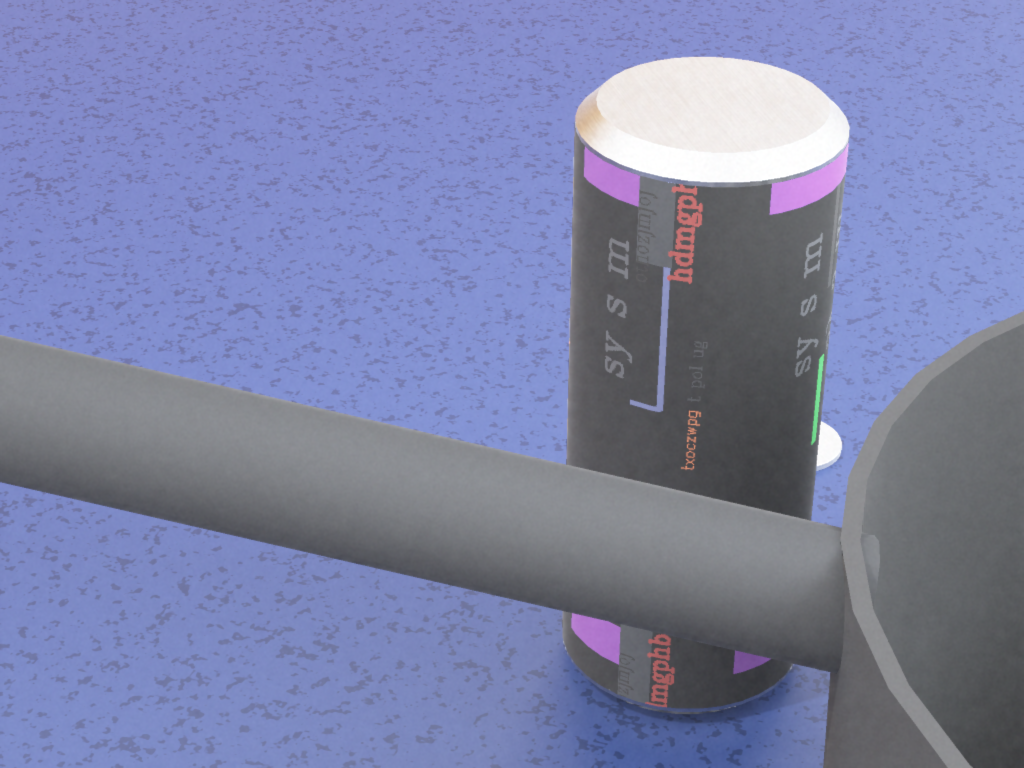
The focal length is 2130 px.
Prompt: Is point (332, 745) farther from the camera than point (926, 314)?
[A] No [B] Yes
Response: [A]

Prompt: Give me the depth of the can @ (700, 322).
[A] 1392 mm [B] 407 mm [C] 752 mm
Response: [B]

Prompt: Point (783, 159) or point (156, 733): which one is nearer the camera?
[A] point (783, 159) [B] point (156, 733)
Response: [A]

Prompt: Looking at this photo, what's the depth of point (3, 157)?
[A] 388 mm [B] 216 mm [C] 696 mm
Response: [C]

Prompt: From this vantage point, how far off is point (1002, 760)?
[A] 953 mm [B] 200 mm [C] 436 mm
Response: [C]

